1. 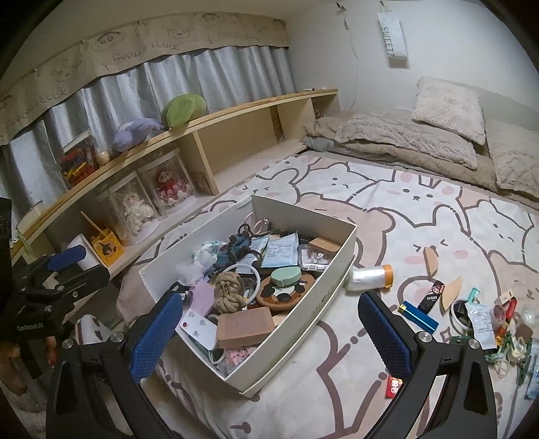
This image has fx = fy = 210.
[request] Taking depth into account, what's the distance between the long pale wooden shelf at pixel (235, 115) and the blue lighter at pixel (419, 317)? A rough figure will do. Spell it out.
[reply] Eight hundred ten millimetres.
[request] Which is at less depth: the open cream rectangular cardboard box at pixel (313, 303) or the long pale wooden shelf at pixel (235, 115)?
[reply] The open cream rectangular cardboard box.
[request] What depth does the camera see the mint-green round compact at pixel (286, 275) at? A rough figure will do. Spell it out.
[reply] Three hundred twenty-five millimetres.
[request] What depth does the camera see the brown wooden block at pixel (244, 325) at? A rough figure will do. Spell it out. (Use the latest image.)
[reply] Two hundred forty-eight millimetres.
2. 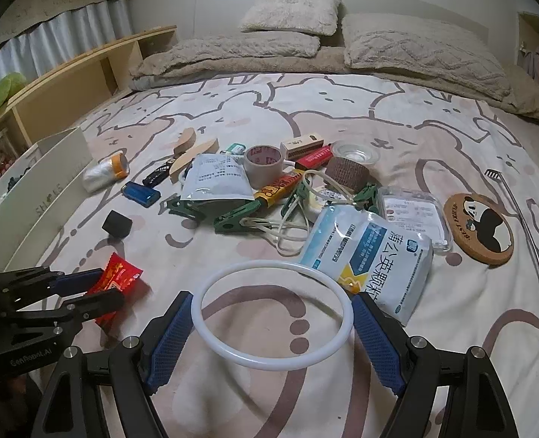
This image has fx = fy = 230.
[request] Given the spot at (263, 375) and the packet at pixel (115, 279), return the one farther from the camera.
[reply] The packet at pixel (115, 279).
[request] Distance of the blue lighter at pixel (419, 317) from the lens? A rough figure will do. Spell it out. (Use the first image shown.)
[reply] Two hundred sixty-one millimetres.
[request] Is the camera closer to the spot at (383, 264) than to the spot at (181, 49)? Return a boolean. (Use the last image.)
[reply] True
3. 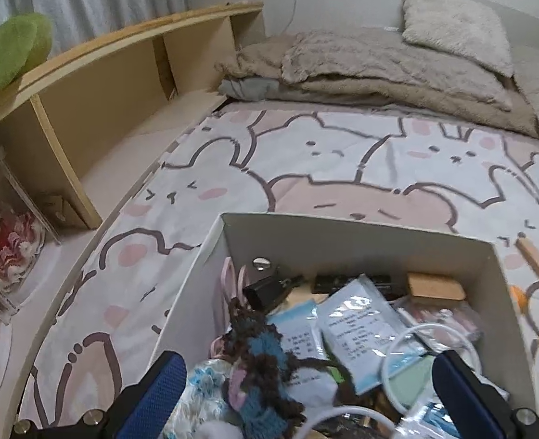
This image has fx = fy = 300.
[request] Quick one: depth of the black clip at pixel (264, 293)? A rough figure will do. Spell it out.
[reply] Two hundred seventy millimetres.
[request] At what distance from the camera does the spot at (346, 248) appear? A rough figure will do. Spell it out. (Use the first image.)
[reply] Three hundred thirteen millimetres.
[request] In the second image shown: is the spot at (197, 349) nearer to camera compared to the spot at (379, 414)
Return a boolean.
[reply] False
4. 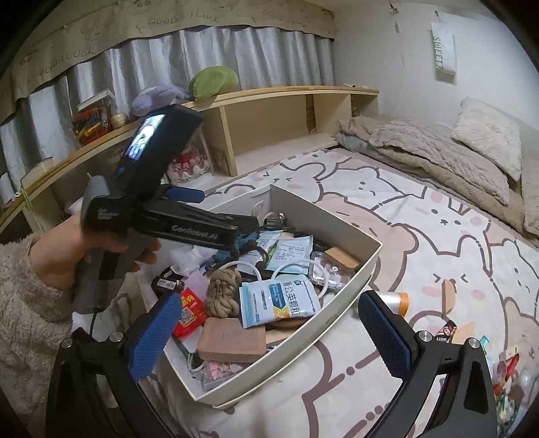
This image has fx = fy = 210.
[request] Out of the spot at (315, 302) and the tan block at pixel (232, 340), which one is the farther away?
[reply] The spot at (315, 302).
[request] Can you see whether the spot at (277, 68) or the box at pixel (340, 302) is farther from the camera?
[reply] The spot at (277, 68).
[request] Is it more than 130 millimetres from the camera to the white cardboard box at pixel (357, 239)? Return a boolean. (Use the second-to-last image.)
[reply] True
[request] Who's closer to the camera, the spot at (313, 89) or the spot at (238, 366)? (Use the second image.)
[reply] The spot at (238, 366).
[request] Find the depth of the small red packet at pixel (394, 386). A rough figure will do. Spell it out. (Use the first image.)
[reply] One hundred ninety-three millimetres.
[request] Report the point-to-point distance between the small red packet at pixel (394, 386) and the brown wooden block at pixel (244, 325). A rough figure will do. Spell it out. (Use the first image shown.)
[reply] Two hundred thirty-five millimetres.
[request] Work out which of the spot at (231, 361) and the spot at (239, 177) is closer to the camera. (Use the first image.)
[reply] The spot at (231, 361).
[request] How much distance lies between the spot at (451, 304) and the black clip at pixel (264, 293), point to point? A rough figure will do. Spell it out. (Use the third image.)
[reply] One hundred seventy-six millimetres.
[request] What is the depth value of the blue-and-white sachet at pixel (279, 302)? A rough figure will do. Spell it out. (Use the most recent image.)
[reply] Two hundred forty-two millimetres.
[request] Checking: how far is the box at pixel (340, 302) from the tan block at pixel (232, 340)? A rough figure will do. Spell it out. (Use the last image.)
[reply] One hundred forty millimetres.
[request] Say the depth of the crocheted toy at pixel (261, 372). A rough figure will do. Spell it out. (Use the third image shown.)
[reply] One hundred seventy-six millimetres.
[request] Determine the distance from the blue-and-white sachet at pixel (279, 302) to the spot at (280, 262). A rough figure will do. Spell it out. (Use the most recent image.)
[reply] Ninety-three millimetres.
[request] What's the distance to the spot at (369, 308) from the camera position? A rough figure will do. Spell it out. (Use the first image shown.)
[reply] Ninety-three millimetres.
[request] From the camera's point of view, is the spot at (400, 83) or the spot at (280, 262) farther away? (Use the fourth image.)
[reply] The spot at (400, 83).
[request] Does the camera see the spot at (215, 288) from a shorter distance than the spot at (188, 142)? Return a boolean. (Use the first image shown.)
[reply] True
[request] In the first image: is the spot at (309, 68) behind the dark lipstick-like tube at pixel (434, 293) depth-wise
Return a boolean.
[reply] True
